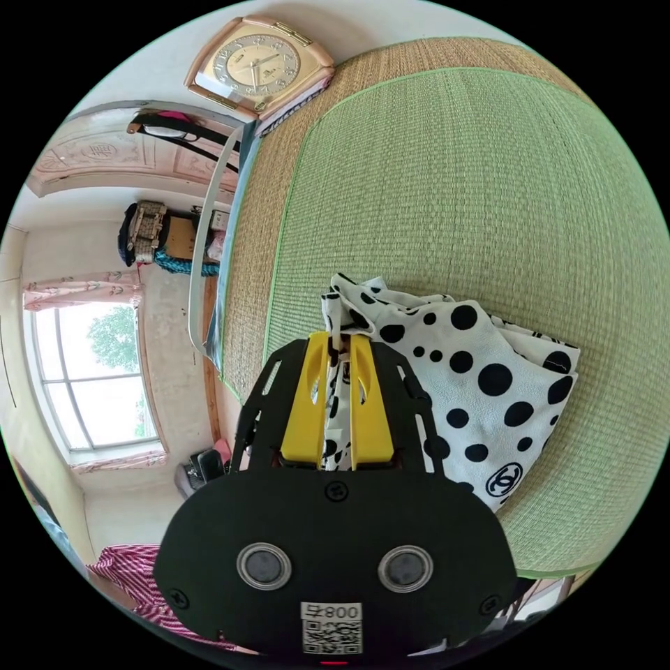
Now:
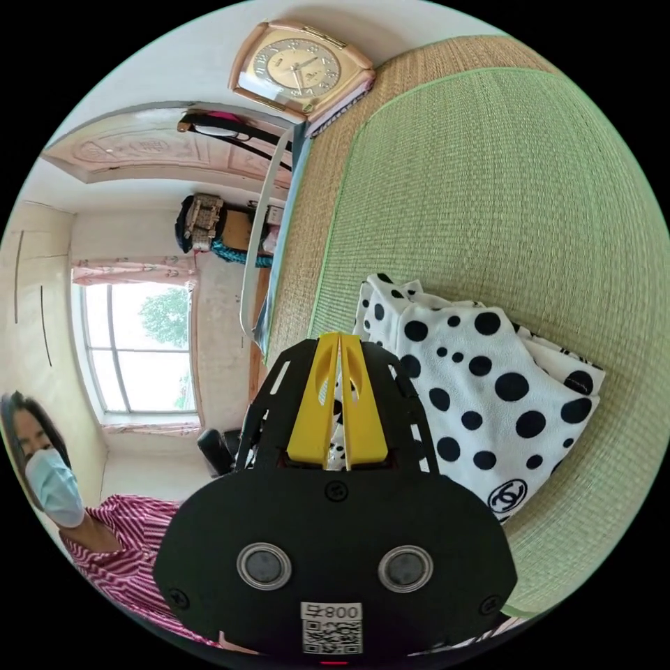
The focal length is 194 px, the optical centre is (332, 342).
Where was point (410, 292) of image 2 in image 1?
[374, 290]
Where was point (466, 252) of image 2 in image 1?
[429, 246]
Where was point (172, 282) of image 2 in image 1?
[117, 300]
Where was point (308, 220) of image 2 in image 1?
[255, 222]
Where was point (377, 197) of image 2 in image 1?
[331, 193]
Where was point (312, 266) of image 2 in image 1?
[262, 270]
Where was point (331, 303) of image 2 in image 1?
[286, 308]
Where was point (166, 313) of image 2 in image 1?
[114, 335]
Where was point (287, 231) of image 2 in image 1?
[234, 235]
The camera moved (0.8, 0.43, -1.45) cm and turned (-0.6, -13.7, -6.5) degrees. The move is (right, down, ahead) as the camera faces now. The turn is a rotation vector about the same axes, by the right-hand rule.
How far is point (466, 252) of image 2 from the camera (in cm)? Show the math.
Same point in image 1: (429, 246)
Lens distortion: too large to triangulate
Depth by eye ≈ 12.2 cm
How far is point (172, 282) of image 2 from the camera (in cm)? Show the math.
Same point in image 1: (117, 300)
Lens distortion: too large to triangulate
Depth by eye ≈ 142.7 cm
